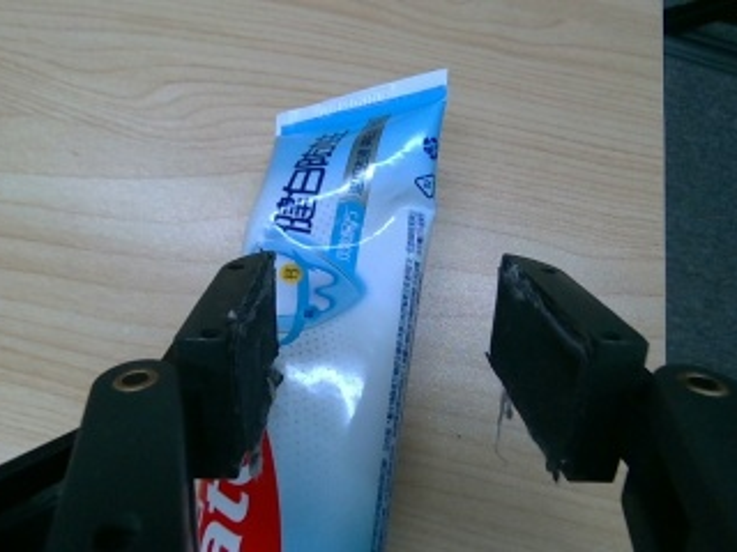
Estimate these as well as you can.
which of the spot at pixel (360, 175) and the spot at pixel (67, 162) does the camera see from farther away
Answer:
the spot at pixel (67, 162)
the depth at the tube seen at (353, 231), in metres?
Answer:
0.127m
From this vantage point, how far off is the spot at pixel (457, 198), in metres?
Answer:
0.166m
Does the camera see the spot at pixel (125, 49) from a shorter distance than the spot at pixel (233, 497)? Yes or no?
Answer:
no
